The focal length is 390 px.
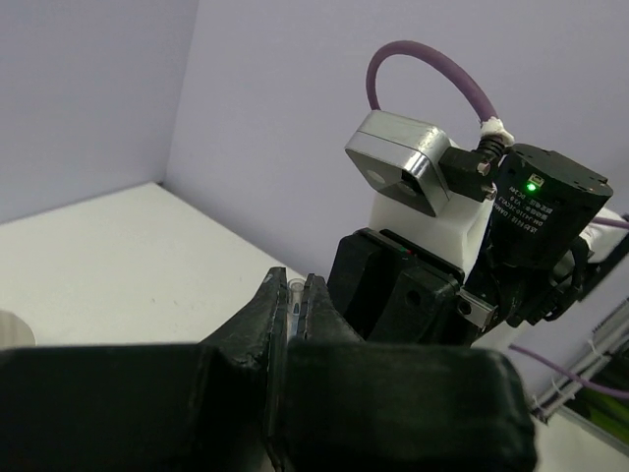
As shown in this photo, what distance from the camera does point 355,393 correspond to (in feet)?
0.103

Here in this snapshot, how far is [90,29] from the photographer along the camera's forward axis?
625mm

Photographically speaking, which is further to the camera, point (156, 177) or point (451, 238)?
point (156, 177)

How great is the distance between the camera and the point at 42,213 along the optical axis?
71.4 centimetres

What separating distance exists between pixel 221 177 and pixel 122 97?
26.4cm

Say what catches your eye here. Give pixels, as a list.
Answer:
- pen (296, 285)

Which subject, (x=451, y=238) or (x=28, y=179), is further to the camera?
(x=28, y=179)

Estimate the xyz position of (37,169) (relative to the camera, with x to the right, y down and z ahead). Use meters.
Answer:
(-0.491, -0.124, 0.676)

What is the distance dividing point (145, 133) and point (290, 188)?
347mm

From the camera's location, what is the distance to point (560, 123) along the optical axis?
60.4cm

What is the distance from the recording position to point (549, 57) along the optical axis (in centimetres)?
58.0

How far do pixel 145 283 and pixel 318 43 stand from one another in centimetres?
54.0

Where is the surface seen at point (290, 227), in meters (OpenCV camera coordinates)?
(-0.055, -0.028, 0.886)

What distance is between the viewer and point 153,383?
0.106 feet

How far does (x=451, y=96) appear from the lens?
65.6cm

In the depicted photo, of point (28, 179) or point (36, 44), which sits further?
point (28, 179)

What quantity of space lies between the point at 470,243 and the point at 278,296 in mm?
99

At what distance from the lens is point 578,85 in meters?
0.577
